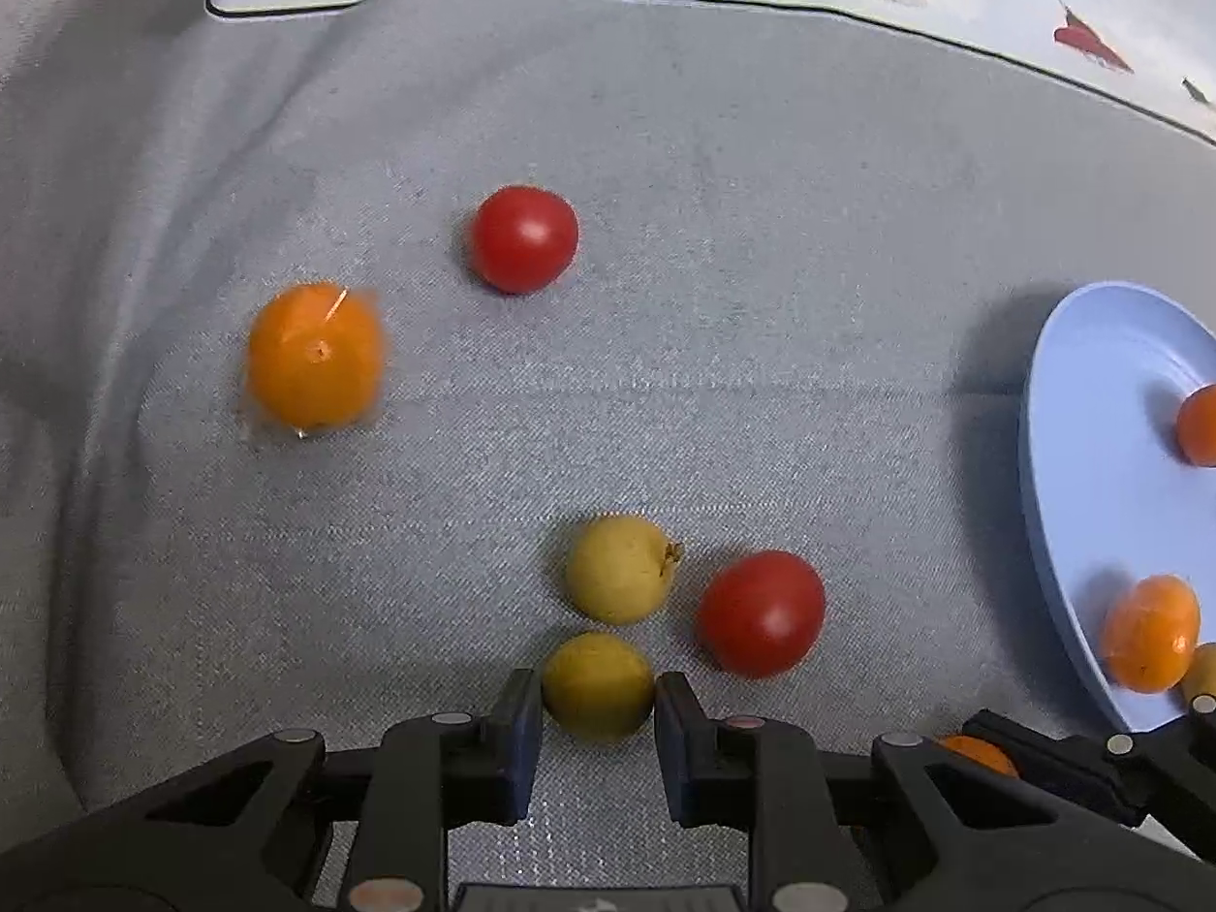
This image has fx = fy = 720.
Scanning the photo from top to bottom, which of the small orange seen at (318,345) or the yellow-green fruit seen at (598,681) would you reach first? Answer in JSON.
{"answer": "the small orange"}
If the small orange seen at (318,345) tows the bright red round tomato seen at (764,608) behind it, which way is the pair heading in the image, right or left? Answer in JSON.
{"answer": "left"}
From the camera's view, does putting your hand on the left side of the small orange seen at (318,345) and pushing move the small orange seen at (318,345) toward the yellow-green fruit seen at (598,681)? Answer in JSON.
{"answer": "yes"}
